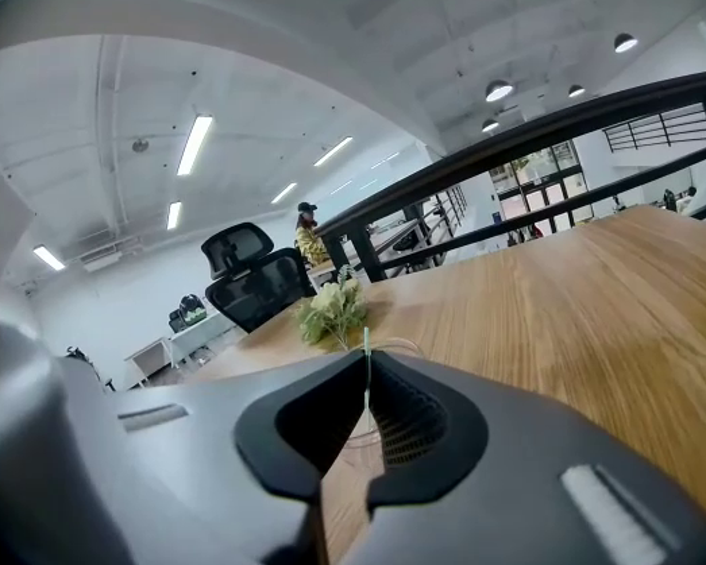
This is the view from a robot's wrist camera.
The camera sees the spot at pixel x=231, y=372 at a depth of 19 in.
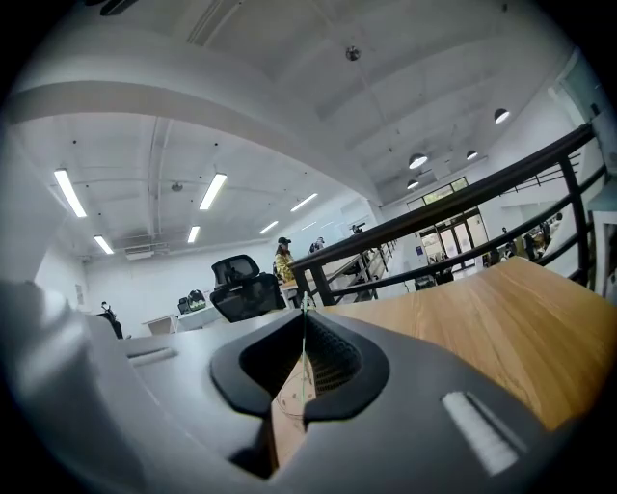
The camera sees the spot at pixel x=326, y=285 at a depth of 32 in.
